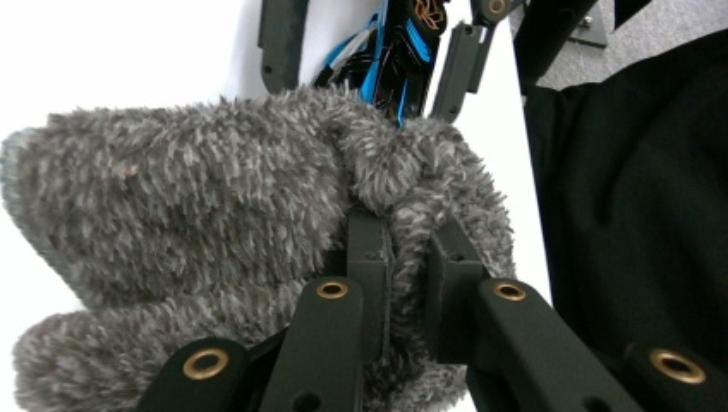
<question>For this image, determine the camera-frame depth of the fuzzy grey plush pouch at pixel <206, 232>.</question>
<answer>9.2 cm</answer>
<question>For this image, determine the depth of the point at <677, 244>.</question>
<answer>24.7 cm</answer>
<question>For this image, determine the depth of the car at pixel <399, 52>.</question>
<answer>14.1 cm</answer>
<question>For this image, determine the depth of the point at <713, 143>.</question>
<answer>26.3 cm</answer>
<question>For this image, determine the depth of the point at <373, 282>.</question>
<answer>7.8 cm</answer>
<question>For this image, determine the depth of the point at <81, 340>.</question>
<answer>8.6 cm</answer>
